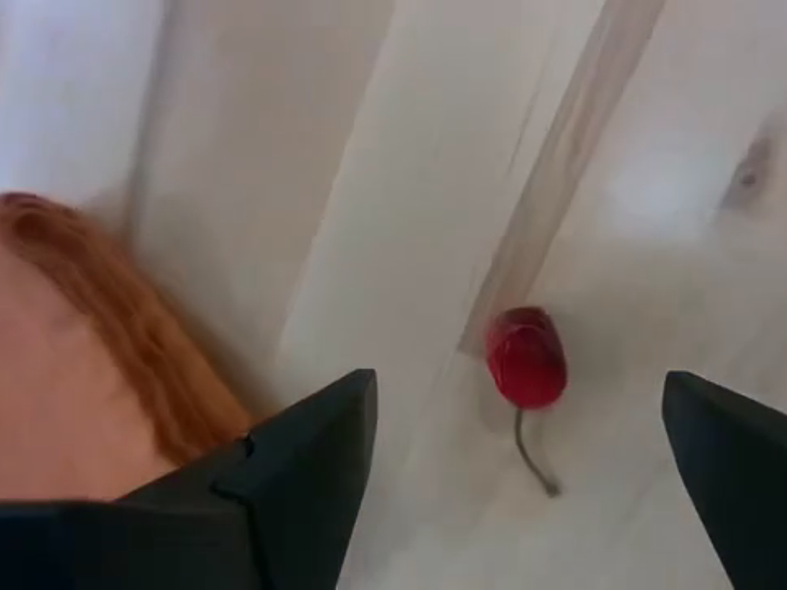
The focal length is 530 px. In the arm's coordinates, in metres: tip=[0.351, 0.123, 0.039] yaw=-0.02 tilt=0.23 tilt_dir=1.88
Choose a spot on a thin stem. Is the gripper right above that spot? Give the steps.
Thin stem: at (522, 441)
Going straight down, the gripper lands at: (522, 377)
Gap right in the picture ≈ 0.000 m
Gap up in the picture ≈ -0.023 m
Picture right, in the arm's axes = (cos(yaw), sin(yaw)) = (cos(-0.02), sin(-0.02)) = (1.000, -0.020)
Picture up, in the arm's axes = (-sin(yaw), cos(yaw)) = (0.020, 1.000)
Move = gap right × picture right + gap up × picture up = 0.000 × (1.000, -0.020) + (-0.023) × (0.020, 1.000) = (0.000, -0.023) m
Goal = tip + move = (0.351, 0.123) + (0.000, -0.023) = (0.351, 0.100) m
Distance to move = √(0.000² + (-0.023)²) = 0.023 m
Lined up (within 0.02 m)? 0.023 ≥ 0.02, so no
